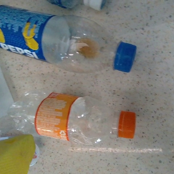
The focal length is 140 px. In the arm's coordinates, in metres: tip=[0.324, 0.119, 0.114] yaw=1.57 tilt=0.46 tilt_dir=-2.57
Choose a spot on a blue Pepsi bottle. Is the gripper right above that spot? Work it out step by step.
Blue Pepsi bottle: pixel (58, 40)
Going straight down, the gripper lands at: (119, 114)
Gap right in the image ≈ -0.059 m
Gap up in the image ≈ 0.081 m
Image right, in the arm's axes = (cos(yaw), sin(yaw)) = (cos(1.57), sin(1.57)) = (0.001, 1.000)
Image up, in the arm's axes = (-sin(yaw), cos(yaw)) = (-1.000, 0.001)
Move = gap right × image right + gap up × image up = -0.059 × (0.001, 1.000) + 0.081 × (-1.000, 0.001) = (-0.081, -0.059) m
Target = tip + move = (0.324, 0.119) + (-0.081, -0.059) = (0.243, 0.060) m
Length of the move = √((-0.081)² + (-0.059)²) = 0.100 m
Lined up (within 0.02 m)? 0.100 ≥ 0.02, so no
